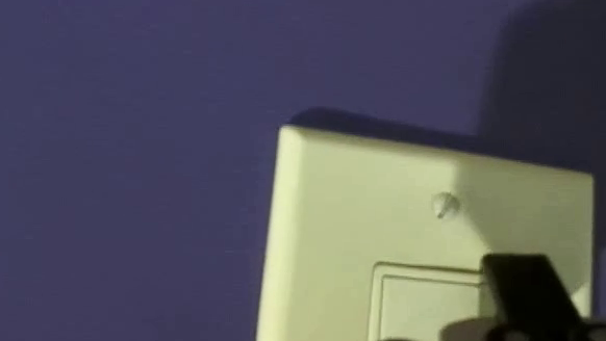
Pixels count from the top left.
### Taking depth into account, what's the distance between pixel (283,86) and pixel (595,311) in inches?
3.6 inches

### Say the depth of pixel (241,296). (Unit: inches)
6.6 inches

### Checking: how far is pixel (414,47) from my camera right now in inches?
7.2 inches

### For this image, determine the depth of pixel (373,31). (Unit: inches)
7.1 inches

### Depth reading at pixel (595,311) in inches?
7.1 inches

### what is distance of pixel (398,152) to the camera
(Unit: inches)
6.9 inches

